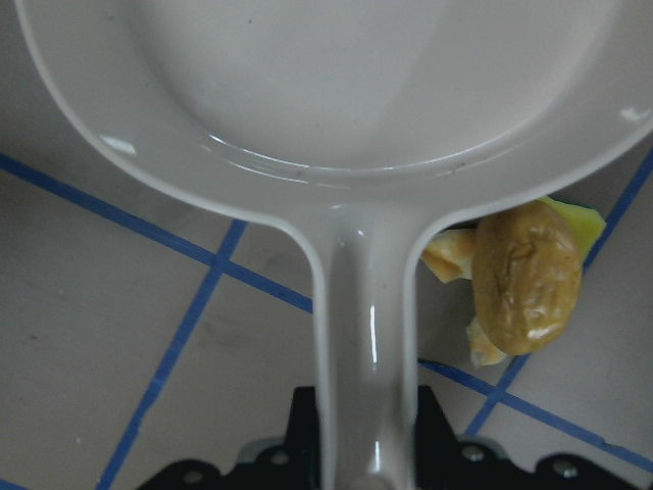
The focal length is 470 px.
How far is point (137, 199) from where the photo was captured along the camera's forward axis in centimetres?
31.5

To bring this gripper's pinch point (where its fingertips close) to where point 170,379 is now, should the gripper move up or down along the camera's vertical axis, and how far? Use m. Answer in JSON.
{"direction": "down", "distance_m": 0.039}

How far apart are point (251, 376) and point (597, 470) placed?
27.5cm

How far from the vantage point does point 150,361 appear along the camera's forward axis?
13.42 inches

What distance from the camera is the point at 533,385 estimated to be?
0.370m

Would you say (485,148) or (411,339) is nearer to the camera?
(411,339)

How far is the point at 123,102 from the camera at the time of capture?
16.9cm

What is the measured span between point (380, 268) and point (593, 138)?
8.6 cm

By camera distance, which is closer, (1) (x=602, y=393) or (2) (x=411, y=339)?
(2) (x=411, y=339)

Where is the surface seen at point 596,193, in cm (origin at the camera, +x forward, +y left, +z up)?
(33.8, -19.2, 3.8)

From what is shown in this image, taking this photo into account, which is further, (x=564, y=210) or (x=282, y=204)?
(x=564, y=210)

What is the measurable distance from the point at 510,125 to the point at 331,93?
72mm

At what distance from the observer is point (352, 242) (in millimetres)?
149

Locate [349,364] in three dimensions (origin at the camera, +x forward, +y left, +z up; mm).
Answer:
(140, -6, -35)

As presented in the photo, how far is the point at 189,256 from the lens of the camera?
327 mm

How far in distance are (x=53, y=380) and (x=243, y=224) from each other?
7.00 inches

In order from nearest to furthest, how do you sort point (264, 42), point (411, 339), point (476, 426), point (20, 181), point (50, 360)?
1. point (411, 339)
2. point (264, 42)
3. point (20, 181)
4. point (50, 360)
5. point (476, 426)

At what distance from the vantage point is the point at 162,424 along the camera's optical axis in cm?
35.2

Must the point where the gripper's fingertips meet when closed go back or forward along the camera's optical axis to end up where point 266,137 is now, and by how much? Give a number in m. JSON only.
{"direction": "forward", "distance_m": 0.031}

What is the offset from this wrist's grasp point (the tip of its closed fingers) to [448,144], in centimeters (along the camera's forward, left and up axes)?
(2.9, -3.6, 9.9)

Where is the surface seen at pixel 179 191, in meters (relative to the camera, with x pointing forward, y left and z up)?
(0.146, 0.046, 0.017)

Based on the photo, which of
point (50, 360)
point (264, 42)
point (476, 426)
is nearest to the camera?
point (264, 42)

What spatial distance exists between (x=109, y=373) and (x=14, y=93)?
196 millimetres

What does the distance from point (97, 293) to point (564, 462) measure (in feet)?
1.008

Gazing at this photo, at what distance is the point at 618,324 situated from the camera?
363 mm

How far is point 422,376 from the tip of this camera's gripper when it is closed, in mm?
214

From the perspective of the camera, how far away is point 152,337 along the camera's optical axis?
13.27 inches
